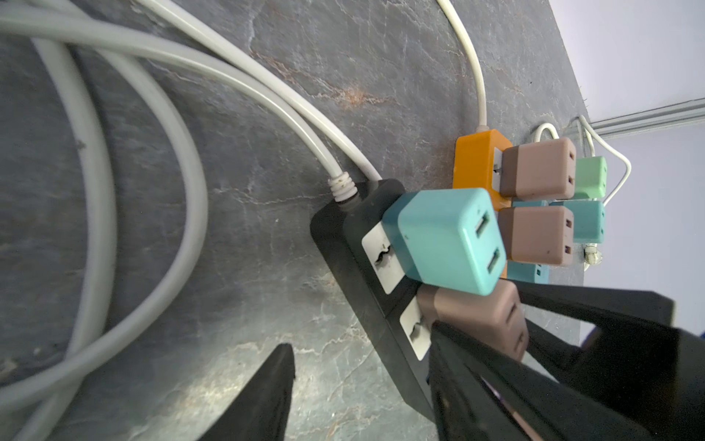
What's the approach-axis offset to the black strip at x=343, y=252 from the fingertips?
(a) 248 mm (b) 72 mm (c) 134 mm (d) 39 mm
(d) 39 mm
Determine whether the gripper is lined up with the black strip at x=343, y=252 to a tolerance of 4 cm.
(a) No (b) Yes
(b) Yes
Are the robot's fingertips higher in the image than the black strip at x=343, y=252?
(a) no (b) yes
(a) no
